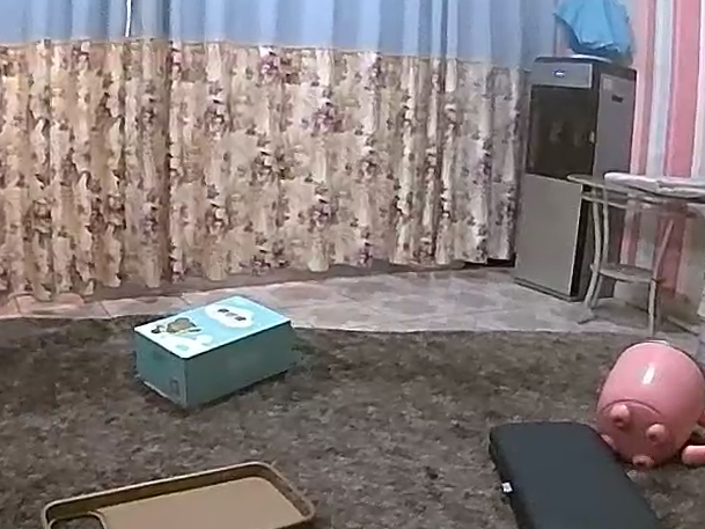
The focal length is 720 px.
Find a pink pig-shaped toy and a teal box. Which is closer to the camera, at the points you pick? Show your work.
Pink pig-shaped toy: pixel (652, 404), depth ≈ 44.9 cm
Teal box: pixel (214, 349), depth ≈ 53.3 cm
Compare the depths: 44.9 < 53.3
Closer: pink pig-shaped toy
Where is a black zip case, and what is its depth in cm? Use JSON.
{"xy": [572, 493], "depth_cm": 40.4}
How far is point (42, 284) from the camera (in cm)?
243.2
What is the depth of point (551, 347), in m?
0.643
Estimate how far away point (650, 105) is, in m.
2.669
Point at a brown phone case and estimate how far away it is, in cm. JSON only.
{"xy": [178, 521], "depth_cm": 39.5}
